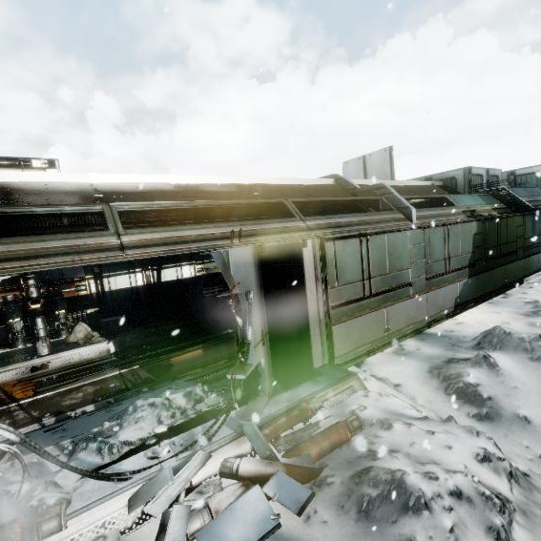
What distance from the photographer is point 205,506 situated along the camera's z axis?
11.1 ft

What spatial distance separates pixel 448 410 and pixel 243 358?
12.2ft

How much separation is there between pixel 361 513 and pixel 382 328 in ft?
14.9

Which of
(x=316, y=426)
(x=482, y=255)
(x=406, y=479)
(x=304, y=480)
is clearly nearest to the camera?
(x=406, y=479)

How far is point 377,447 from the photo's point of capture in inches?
155

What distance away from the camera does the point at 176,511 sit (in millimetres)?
3289

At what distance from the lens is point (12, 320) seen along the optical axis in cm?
881

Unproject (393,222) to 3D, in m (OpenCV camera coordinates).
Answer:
(3.24, -1.26, 7.94)

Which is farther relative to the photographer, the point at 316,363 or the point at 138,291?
the point at 138,291

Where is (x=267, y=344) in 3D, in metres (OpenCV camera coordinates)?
(-0.05, 1.33, 5.45)

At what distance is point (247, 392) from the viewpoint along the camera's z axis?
5.62m

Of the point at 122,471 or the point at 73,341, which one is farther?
the point at 73,341

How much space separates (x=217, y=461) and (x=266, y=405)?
4.32 feet

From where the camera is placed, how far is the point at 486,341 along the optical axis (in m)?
6.63

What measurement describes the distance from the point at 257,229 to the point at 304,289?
4.96 feet

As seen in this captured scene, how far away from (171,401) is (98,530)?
2001 millimetres

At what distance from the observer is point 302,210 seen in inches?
468

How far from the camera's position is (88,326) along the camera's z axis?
35.0 ft

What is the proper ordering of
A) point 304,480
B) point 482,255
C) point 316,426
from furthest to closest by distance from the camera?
point 482,255
point 316,426
point 304,480

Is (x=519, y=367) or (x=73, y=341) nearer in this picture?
(x=519, y=367)

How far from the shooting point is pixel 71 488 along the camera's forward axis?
12.5ft

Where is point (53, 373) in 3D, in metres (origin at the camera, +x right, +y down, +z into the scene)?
(-6.18, 2.94, 8.89)

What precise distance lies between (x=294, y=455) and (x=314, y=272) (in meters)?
3.31
